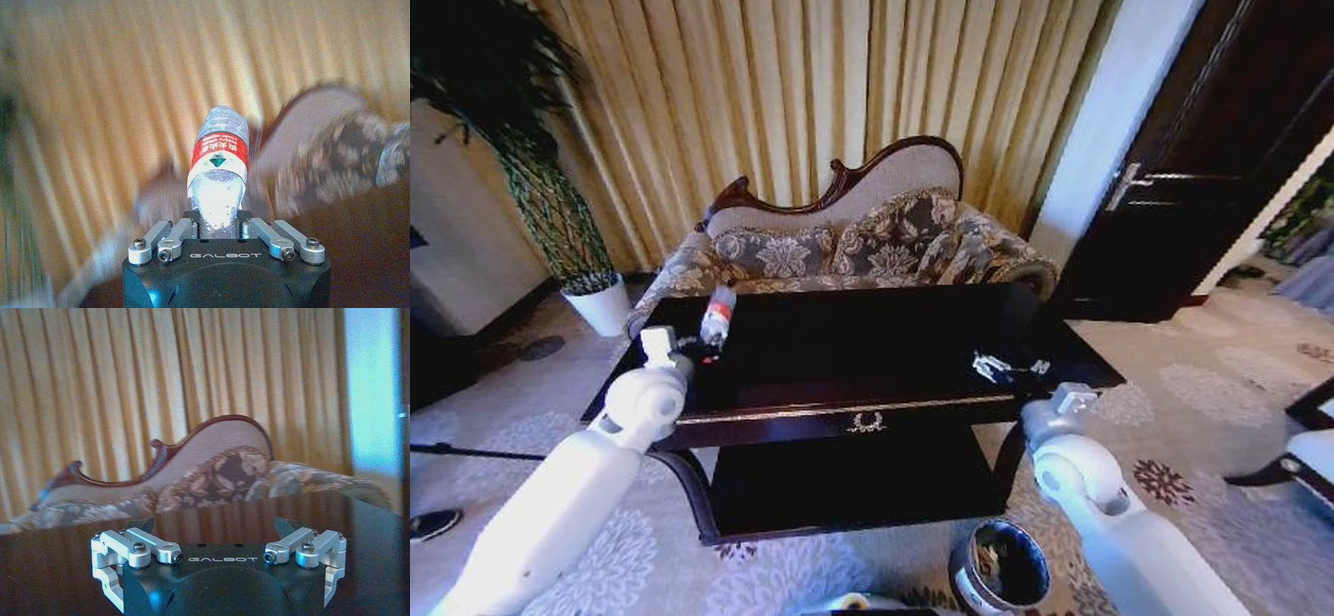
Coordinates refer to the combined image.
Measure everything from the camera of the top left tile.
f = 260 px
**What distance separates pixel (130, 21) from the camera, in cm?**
170.1 cm or so.

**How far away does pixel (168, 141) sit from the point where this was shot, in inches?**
About 71.4 in from the camera.

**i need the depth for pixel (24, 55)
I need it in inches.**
Estimated at 67.2 in.

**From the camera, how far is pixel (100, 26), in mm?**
About 1703 mm from the camera.

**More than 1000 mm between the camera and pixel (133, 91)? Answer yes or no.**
Yes.

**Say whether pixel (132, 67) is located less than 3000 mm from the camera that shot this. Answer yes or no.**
Yes.

